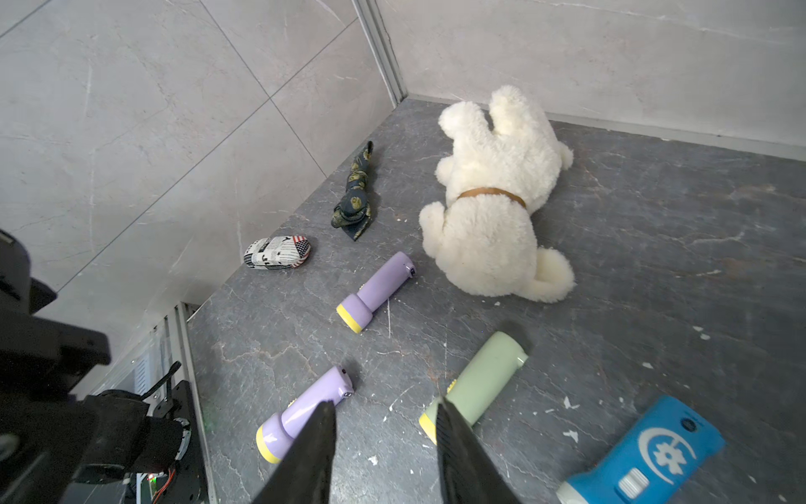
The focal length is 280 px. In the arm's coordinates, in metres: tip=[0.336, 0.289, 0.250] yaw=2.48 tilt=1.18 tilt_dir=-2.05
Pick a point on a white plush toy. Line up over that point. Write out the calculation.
White plush toy: at (499, 174)
Going straight down, the gripper lands at: (487, 468)
Offset right in the image ≈ 0.078 m
Offset up in the image ≈ 0.246 m
Image right, in the arm's axes = (cos(yaw), sin(yaw)) = (cos(2.48), sin(2.48)) = (-0.789, 0.614)
Image up, in the arm's axes = (-sin(yaw), cos(yaw)) = (-0.614, -0.789)
Move = offset right * image right + offset up * image up = 0.078 * (-0.789, 0.614) + 0.246 * (-0.614, -0.789) = (-0.213, -0.146) m
Goal = tip + move = (0.336, 0.289) + (-0.213, -0.146) = (0.123, 0.143) m
Distance to move = sqrt((-0.213)^2 + (-0.146)^2) = 0.258 m
Lined up to begin with (within 0.02 m)? 0.258 >= 0.02, so no
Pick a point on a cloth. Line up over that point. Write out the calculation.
Cloth: at (354, 211)
Going straight down, the gripper lands at: (487, 468)
Offset right in the image ≈ -0.156 m
Offset up in the image ≈ 0.351 m
Image right, in the arm's axes = (cos(yaw), sin(yaw)) = (cos(2.48), sin(2.48)) = (-0.789, 0.614)
Image up, in the arm's axes = (-sin(yaw), cos(yaw)) = (-0.614, -0.789)
Move = offset right * image right + offset up * image up = -0.156 * (-0.789, 0.614) + 0.351 * (-0.614, -0.789) = (-0.092, -0.373) m
Goal = tip + move = (0.336, 0.289) + (-0.092, -0.373) = (0.244, -0.084) m
Distance to move = sqrt((-0.092)^2 + (-0.373)^2) = 0.384 m
Lined up to begin with (within 0.02 m)? 0.384 >= 0.02, so no
